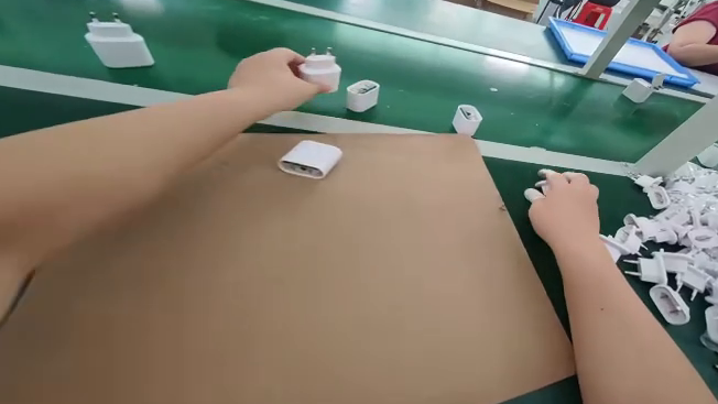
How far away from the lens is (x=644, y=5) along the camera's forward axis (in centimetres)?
49.6

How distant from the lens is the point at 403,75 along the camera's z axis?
0.629 m

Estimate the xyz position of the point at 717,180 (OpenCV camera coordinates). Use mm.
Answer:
(546, -24, 392)

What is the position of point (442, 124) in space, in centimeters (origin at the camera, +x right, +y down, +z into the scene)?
(12.0, -15.7, 52.4)

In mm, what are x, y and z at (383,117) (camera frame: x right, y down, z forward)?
(30, -170, 540)

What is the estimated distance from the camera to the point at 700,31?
0.786m

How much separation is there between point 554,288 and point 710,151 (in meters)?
0.530

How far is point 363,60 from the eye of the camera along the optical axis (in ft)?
2.227

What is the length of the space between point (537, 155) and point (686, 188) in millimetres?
249

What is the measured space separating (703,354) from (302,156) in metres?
0.506

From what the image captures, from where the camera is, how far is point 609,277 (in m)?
0.277

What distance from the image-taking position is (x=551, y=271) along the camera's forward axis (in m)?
0.350

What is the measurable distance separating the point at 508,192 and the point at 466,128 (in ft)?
0.506

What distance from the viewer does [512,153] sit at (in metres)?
0.471

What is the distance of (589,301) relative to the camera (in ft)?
0.912

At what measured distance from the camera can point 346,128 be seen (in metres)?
0.476
